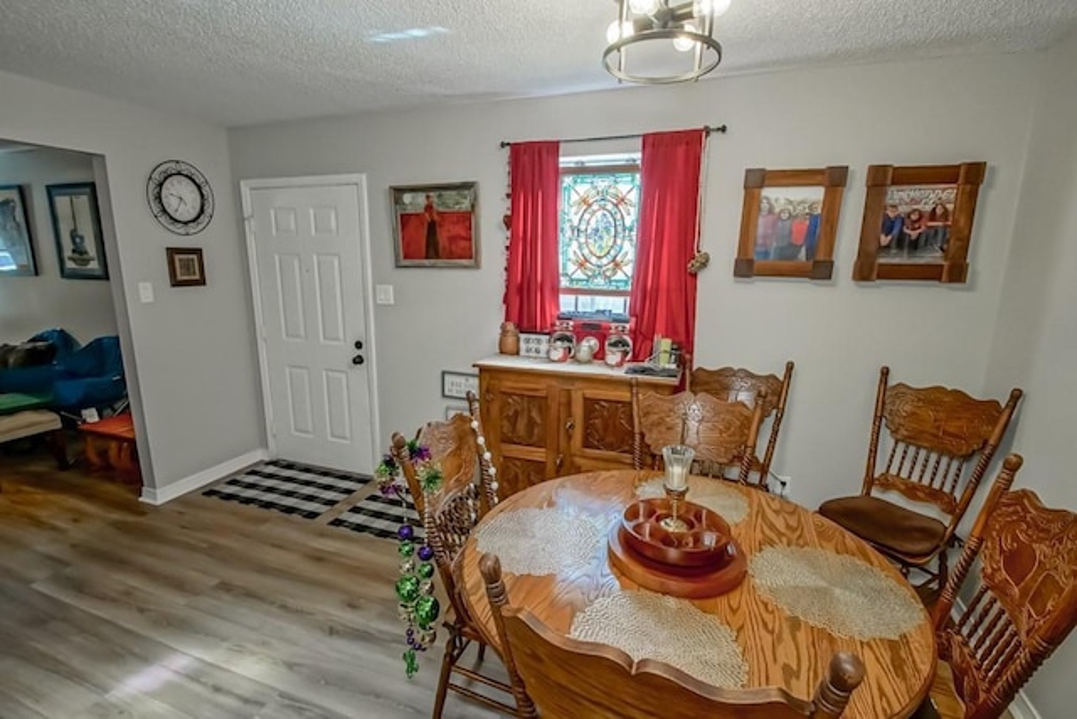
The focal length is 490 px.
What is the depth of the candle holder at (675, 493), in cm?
139.5
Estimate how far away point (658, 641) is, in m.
1.055
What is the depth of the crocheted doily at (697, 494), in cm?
174.3
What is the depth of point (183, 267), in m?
3.282
